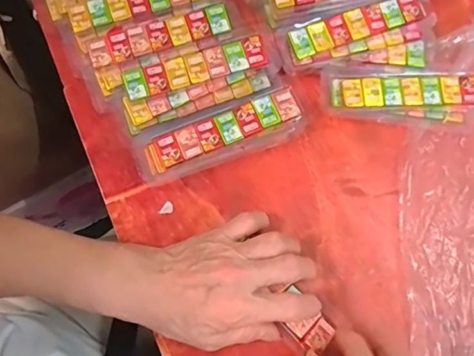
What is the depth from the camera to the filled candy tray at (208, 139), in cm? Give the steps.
Edge pixels: (138, 160), (299, 106)
Real size parallel to the image plane: about 14.3 cm
Size in pixels = sqrt((299 - 138)^2 + (160 - 106)^2) = 170 px
Focal length: about 440 px
Distance from the camera = focal length * real size / size in pixels = 440 * 14.3 / 170 = 37.0 cm
